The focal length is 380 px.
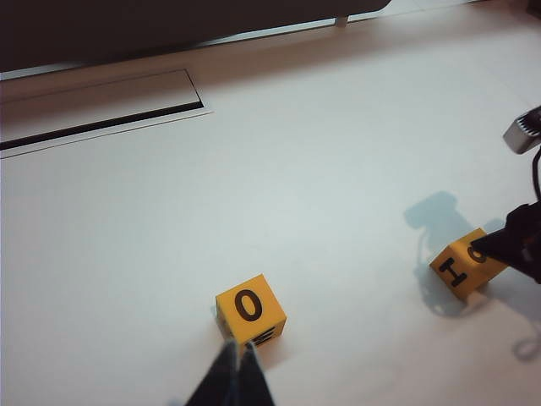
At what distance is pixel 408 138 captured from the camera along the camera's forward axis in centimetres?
58.7

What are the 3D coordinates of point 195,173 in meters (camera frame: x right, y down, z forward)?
(-0.109, -0.040, 0.511)

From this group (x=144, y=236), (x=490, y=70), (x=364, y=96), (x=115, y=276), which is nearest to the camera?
(x=115, y=276)

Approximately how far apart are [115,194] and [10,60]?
26.8cm

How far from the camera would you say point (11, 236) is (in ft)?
1.431

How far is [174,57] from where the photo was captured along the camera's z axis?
2.128 ft

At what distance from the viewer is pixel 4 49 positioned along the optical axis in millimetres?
528

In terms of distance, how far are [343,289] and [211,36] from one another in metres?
0.468

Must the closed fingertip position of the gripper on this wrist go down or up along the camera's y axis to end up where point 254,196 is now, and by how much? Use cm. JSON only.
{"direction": "up", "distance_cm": 4.8}

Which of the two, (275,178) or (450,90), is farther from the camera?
(450,90)

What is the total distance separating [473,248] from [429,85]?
0.385 m

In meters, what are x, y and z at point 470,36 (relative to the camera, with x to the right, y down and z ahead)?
(0.386, -0.335, 0.772)

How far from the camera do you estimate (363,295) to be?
1.421 feet

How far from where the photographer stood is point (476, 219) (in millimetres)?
510

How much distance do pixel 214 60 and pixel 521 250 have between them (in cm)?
53.9

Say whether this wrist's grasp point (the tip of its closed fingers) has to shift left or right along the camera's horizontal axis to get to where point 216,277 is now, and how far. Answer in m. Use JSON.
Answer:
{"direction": "left", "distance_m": 0.059}

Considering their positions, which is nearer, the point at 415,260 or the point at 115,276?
the point at 115,276

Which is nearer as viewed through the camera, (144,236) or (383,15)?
(144,236)

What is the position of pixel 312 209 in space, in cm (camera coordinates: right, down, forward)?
(4.5, 0.7, 49.5)

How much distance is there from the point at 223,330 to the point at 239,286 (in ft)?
0.191

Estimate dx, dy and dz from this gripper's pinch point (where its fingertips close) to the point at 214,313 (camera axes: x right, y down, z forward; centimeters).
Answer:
(-5.8, 7.8, 31.1)

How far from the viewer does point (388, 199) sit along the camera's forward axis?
0.515 meters

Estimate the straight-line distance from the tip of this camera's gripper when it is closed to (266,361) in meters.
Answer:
0.312

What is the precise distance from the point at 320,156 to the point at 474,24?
1.721 feet

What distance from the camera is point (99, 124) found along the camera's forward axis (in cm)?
54.5

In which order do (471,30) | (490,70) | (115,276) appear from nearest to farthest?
1. (115,276)
2. (490,70)
3. (471,30)

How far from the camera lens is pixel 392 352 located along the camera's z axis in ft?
1.312
